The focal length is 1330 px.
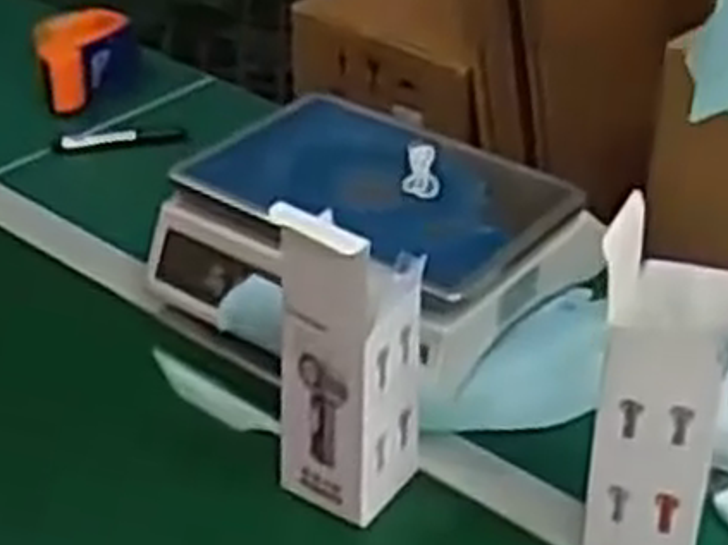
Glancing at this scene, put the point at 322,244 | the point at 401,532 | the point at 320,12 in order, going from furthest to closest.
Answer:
the point at 320,12 → the point at 401,532 → the point at 322,244

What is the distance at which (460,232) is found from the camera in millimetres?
1017

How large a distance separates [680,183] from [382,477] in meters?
0.438

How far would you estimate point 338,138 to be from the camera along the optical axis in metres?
1.089

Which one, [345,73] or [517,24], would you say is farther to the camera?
[345,73]

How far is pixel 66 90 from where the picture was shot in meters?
1.345

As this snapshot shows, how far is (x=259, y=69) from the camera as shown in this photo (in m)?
2.860

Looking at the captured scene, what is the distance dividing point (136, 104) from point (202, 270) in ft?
1.239

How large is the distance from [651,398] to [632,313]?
2.25 inches

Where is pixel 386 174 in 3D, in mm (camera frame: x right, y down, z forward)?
(18, -77, 1040)

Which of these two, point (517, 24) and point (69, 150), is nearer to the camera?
point (69, 150)

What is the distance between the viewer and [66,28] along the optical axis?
136.9cm

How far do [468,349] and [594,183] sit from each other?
1.060 m

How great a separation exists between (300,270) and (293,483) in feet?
0.582

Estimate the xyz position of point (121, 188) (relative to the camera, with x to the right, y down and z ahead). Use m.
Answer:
(-0.238, -0.083, 1.311)

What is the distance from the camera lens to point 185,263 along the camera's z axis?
1049mm

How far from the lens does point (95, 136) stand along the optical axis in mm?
1312

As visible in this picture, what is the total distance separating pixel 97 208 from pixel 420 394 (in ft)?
1.643

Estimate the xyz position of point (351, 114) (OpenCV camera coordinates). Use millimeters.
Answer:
(-10, -135, 1132)

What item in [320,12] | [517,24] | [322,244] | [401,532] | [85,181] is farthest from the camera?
[320,12]

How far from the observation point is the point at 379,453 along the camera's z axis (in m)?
0.881

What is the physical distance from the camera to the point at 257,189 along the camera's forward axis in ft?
3.398
